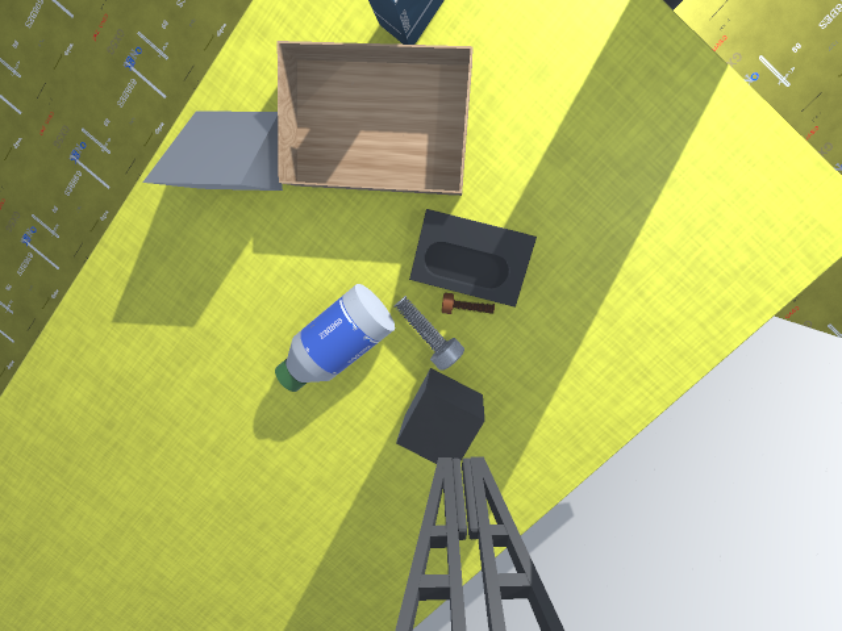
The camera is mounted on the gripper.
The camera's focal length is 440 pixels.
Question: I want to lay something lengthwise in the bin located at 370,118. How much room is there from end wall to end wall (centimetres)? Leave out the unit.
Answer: 14.7

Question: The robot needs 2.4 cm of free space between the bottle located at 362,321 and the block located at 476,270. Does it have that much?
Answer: Yes

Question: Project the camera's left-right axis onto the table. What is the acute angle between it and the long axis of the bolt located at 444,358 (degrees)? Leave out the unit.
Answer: 48

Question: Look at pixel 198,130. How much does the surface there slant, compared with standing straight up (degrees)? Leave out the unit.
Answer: 41

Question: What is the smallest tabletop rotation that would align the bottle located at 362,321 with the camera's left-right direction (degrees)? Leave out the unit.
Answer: 39

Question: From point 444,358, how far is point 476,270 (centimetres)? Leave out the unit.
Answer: 8.4

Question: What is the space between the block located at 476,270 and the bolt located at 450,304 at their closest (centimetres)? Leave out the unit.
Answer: 0.4

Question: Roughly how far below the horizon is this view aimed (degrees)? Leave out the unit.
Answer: 76

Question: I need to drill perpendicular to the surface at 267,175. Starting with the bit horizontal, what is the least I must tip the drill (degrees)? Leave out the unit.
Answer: 0

